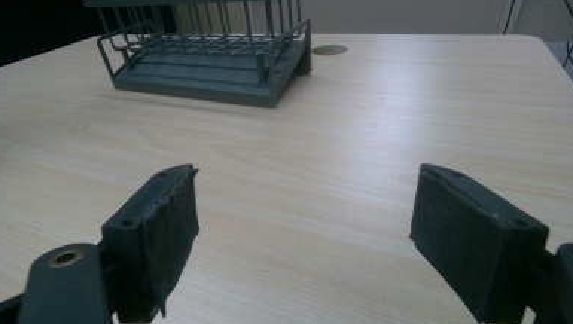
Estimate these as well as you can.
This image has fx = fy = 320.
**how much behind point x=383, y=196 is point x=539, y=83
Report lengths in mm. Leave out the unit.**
116

